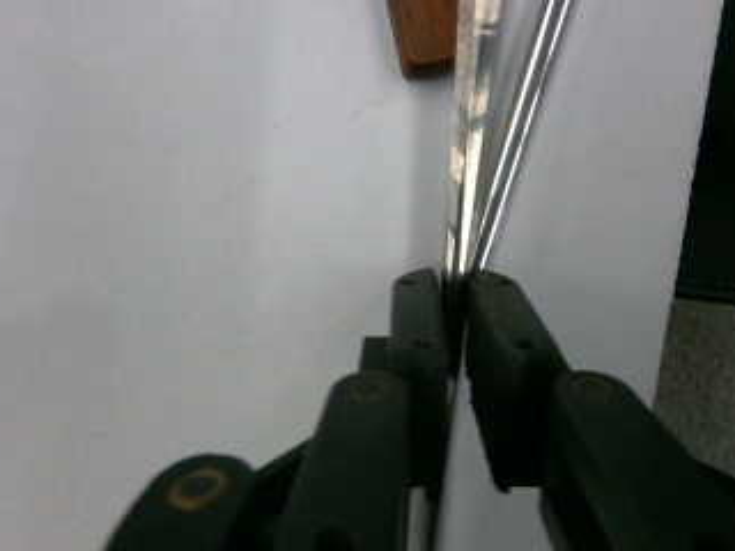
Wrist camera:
> distance from camera to pixel x=522, y=65 (cm)?
The distance between the lens and pixel x=522, y=65 is 10.6 centimeters.
> What depth does the camera see pixel x=290, y=148 at (cm)?
Looking through the camera, pixel x=290, y=148 is about 11.2 centimeters away.
> What's the as-the-crow-flies distance from pixel x=345, y=175 to pixel x=53, y=58 (cm)?
Going straight from pixel x=345, y=175 to pixel x=53, y=58 covers 6.8 centimeters.
> Using depth, how far is pixel x=593, y=409 from pixel x=556, y=441 (cm)?
Taking depth into account, pixel x=593, y=409 and pixel x=556, y=441 are 0.8 centimeters apart.
> How much is the distance from pixel x=506, y=102 to pixel x=290, y=148 (cm)?
As the crow flies, pixel x=506, y=102 to pixel x=290, y=148 is 4.8 centimeters.
